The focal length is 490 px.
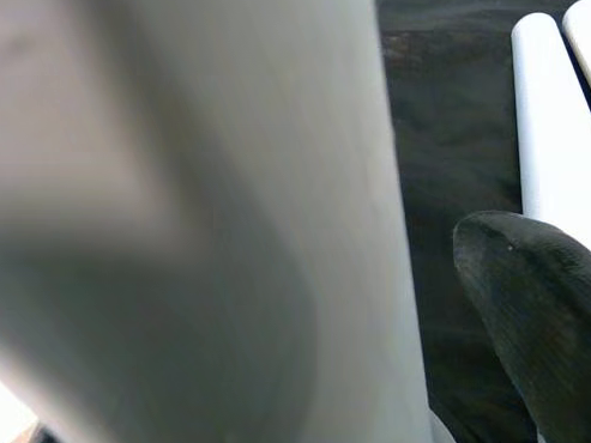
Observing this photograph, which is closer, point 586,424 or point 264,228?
point 586,424

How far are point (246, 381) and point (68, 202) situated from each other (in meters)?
0.04

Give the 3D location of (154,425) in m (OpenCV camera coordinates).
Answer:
(-0.020, 0.028, 0.067)

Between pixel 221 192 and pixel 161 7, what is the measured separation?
0.116ft

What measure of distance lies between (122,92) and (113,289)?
34 millimetres

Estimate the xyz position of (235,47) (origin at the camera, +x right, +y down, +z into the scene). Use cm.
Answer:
(-1.2, -3.6, 9.7)

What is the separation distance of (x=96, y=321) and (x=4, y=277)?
0.078 feet

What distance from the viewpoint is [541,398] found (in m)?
0.07

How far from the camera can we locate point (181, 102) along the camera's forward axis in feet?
0.28

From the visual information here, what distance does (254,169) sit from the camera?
0.304 ft

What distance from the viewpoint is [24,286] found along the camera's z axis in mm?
81

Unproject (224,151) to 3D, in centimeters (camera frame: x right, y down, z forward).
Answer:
(-1.3, -1.3, 9.0)

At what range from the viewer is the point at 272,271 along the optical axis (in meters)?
0.08

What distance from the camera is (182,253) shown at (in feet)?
0.25

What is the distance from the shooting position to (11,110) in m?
0.08

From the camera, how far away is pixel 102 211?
0.08m

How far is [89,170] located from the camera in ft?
0.26
